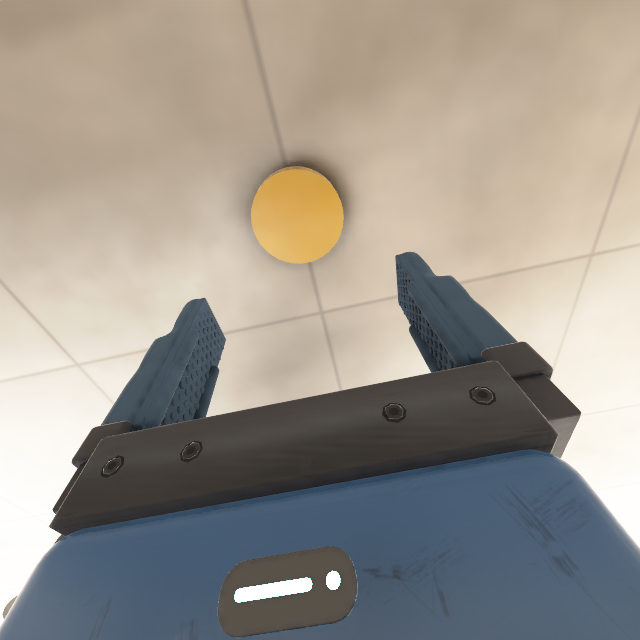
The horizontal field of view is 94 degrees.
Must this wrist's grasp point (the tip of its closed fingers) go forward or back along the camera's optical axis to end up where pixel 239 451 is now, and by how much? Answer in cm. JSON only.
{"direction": "back", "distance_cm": 9.3}

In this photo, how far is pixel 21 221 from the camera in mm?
279

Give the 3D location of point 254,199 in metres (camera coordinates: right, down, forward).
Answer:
(-0.058, -0.107, 0.264)

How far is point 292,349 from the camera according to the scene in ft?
1.277

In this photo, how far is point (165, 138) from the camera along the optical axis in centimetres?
25.0

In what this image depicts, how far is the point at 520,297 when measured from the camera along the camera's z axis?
14.50 inches

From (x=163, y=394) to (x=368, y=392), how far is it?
69 mm

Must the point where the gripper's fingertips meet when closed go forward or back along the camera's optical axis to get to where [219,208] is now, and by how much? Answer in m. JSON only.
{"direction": "forward", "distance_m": 0.132}

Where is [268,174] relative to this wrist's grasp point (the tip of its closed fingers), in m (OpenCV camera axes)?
(-0.039, -0.123, 0.118)

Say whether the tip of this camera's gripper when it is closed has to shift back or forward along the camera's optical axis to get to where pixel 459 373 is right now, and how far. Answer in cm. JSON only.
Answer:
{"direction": "back", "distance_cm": 8.8}

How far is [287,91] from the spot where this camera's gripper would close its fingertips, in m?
0.194

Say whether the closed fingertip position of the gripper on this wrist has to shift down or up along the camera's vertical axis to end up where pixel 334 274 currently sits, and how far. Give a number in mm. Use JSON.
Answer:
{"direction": "up", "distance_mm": 41}

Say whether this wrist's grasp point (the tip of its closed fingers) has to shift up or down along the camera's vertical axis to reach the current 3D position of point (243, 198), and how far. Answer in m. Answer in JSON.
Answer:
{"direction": "up", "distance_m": 0.105}

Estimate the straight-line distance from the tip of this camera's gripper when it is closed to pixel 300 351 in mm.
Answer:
245

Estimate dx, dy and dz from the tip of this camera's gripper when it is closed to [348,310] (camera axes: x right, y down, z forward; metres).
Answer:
(0.042, -0.001, 0.208)

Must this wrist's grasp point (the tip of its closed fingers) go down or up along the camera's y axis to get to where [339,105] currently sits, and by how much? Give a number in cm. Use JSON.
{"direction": "up", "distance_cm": 16.8}

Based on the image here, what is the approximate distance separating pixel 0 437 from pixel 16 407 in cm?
8.5

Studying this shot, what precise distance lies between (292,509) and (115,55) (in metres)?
0.320

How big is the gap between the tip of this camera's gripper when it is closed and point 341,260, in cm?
18.2

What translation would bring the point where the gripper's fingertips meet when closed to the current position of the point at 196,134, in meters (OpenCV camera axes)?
(-0.096, -0.146, 0.097)
